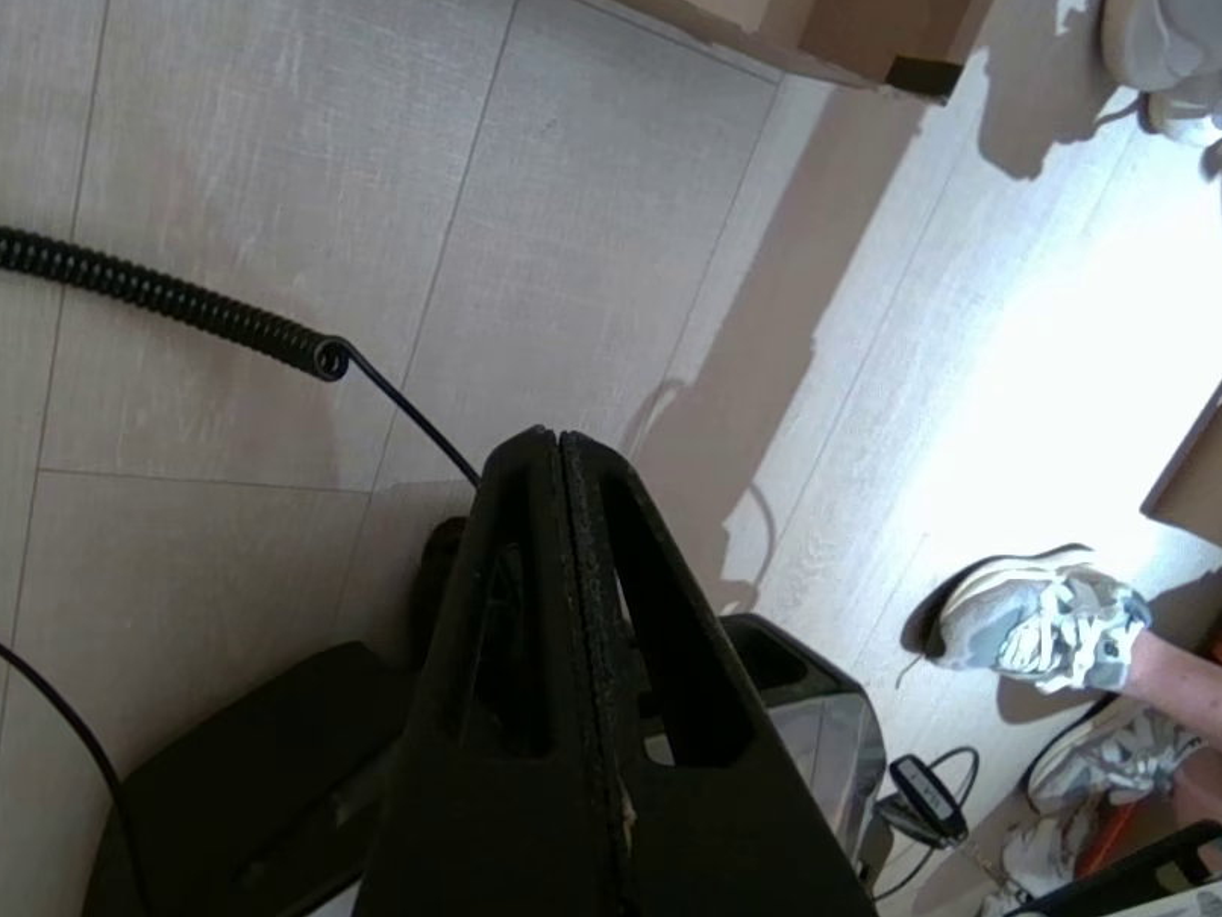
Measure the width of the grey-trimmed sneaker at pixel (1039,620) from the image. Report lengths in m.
0.19 metres
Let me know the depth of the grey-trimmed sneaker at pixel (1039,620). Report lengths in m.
0.98 metres
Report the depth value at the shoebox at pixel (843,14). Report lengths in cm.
59 centimetres
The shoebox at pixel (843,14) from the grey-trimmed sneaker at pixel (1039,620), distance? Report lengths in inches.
26 inches
